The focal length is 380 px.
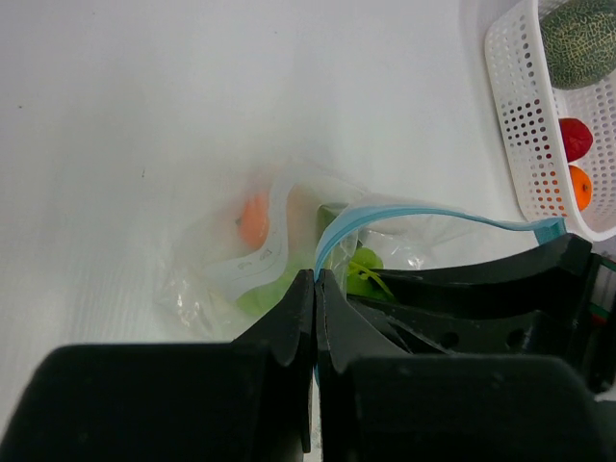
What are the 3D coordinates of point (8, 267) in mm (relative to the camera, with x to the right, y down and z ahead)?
(-198, 23, 241)

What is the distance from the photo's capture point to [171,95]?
30.2 cm

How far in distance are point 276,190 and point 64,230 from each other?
16.8 cm

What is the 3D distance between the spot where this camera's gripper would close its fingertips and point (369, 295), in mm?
76

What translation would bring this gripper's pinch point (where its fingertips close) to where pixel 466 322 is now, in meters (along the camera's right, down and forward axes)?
(0.065, 0.020, 0.011)

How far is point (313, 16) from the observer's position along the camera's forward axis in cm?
37.8

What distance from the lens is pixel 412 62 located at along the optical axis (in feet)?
1.473

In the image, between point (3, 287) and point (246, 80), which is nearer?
point (3, 287)

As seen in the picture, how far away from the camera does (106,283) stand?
0.270 meters

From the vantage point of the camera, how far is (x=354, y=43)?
40.4cm

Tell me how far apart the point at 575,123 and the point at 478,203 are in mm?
196

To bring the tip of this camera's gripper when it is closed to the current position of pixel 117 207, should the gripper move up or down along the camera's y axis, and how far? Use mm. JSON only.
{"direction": "up", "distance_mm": 37}

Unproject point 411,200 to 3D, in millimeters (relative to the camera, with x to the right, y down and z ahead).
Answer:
(114, -36, 435)

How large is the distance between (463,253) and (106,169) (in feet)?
1.344

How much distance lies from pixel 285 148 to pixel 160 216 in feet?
0.423

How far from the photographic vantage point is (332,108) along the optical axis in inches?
15.09

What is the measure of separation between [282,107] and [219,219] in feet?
0.406

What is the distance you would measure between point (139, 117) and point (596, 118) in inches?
26.73

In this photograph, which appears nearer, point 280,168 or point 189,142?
point 189,142

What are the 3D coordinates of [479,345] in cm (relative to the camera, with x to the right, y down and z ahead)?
(6.7, 4.5, 14.9)

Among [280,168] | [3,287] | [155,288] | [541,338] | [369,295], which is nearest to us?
[541,338]

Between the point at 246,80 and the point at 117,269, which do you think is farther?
the point at 246,80

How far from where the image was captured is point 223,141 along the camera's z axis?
32.2cm

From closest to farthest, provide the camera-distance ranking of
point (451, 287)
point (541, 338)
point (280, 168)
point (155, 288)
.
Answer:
point (541, 338) → point (451, 287) → point (155, 288) → point (280, 168)

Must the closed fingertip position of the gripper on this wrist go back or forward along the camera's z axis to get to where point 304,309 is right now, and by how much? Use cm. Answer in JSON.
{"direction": "back", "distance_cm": 4.8}

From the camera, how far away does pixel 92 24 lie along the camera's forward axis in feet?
0.901

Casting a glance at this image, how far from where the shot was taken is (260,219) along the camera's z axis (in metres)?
0.335
